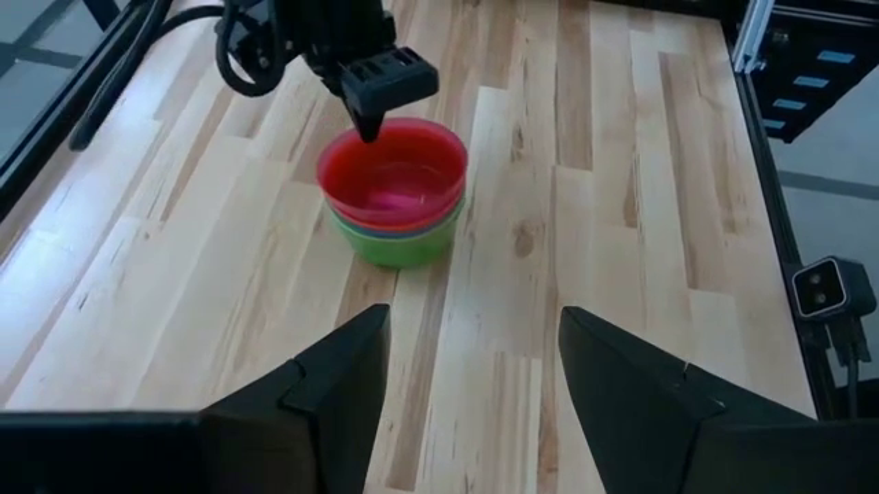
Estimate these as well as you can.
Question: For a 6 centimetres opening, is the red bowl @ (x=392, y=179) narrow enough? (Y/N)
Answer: N.

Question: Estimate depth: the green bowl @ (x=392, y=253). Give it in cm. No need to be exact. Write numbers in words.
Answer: Thirty-eight centimetres.

